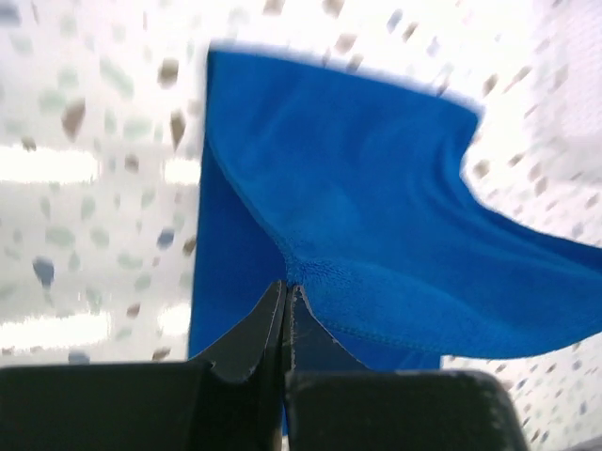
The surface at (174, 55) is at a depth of 298 mm.
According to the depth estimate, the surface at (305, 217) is 331 mm from the camera.
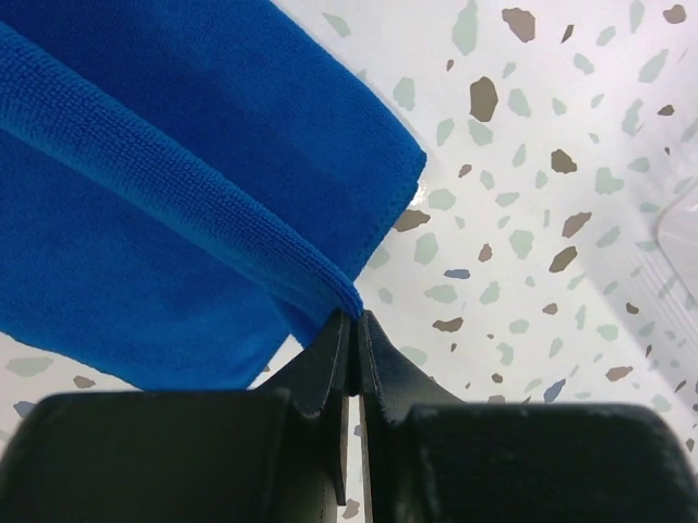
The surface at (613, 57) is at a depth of 222 mm.
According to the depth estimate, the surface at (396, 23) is 193 mm from the camera.
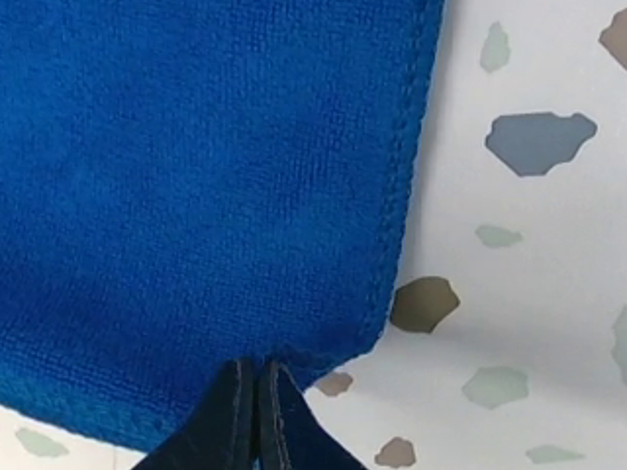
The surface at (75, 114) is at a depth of 163 mm.
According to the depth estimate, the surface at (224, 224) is 162 mm from the camera.
